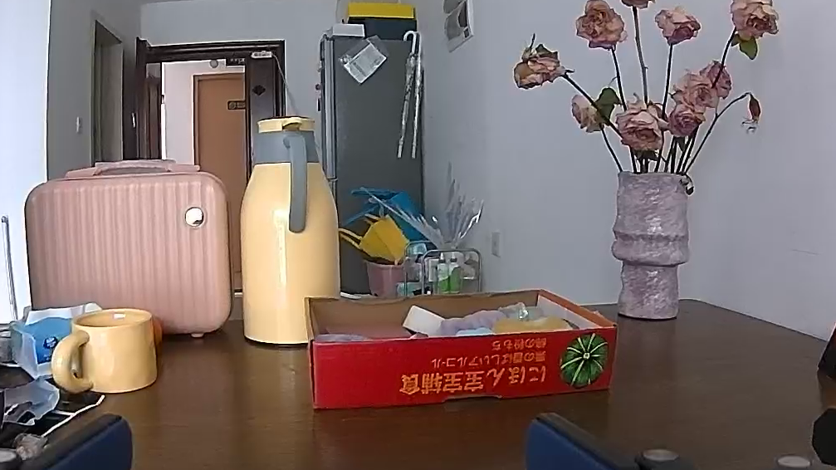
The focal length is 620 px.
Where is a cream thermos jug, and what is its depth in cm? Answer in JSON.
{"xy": [290, 222], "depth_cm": 81.8}
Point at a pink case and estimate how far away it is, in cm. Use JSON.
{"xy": [110, 237], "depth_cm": 84.8}
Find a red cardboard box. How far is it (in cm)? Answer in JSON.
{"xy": [392, 369], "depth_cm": 60.4}
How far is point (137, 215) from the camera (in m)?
0.850
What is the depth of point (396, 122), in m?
3.486
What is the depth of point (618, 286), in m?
1.449
